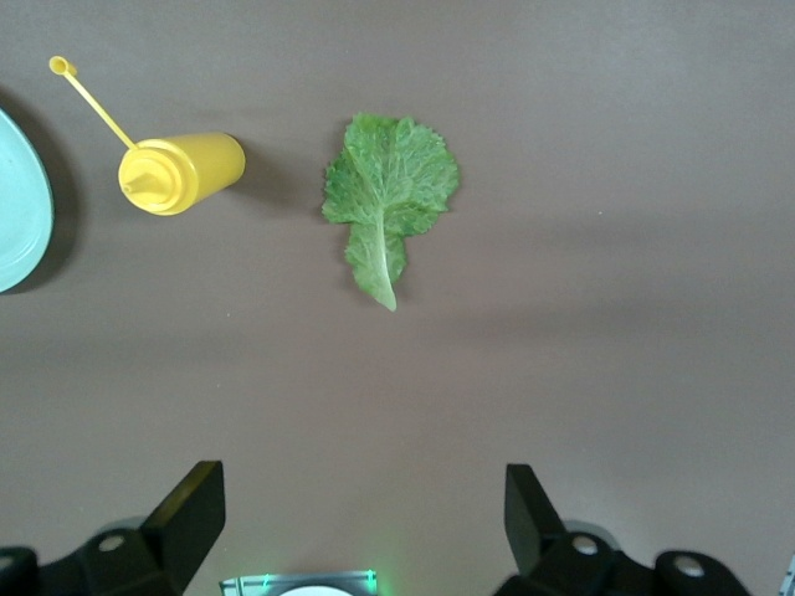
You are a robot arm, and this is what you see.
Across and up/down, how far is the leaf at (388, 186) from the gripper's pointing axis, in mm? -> 3 mm right, then 129 mm up.
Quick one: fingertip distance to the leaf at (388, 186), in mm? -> Approximately 311 mm.
